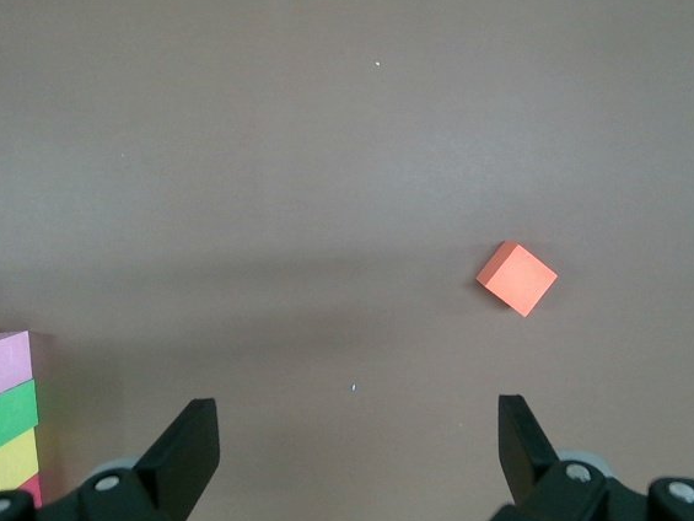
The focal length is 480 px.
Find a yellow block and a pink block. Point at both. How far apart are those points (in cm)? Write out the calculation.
Yellow block: at (16, 456), depth: about 57.8 cm
Pink block: at (11, 345), depth: about 57.4 cm
Gap across the image: about 13.6 cm
Depth gap = 57.8 - 57.4 = 0.4 cm
Straight-line distance = sqrt(gap across the image^2 + depth gap^2) = sqrt(13.6^2 + 0.4^2) = 13.6 cm
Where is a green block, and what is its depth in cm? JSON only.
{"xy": [14, 404], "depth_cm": 57.3}
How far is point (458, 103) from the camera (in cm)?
59.1
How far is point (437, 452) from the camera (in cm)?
61.2
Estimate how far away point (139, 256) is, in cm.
59.8
